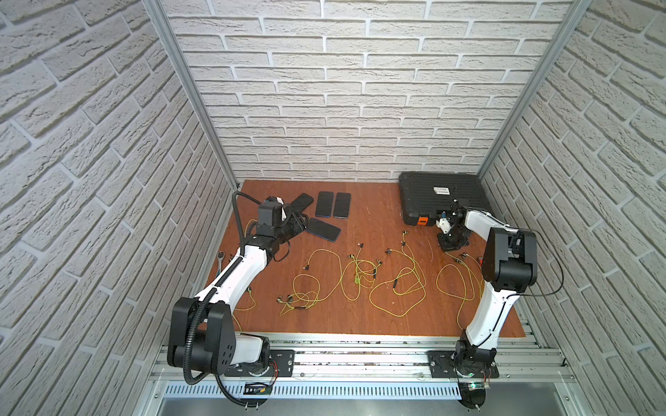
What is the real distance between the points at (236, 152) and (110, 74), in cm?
54.7
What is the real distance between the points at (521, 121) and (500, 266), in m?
0.692
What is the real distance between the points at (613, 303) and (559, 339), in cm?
24.0
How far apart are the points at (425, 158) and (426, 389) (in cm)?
88.3
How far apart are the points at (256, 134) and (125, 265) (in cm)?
65.3
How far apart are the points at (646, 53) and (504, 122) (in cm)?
45.5
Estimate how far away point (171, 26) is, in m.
0.756
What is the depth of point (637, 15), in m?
0.572
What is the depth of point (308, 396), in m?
0.709
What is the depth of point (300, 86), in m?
0.904
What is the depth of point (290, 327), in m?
0.823
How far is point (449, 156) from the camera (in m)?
1.150
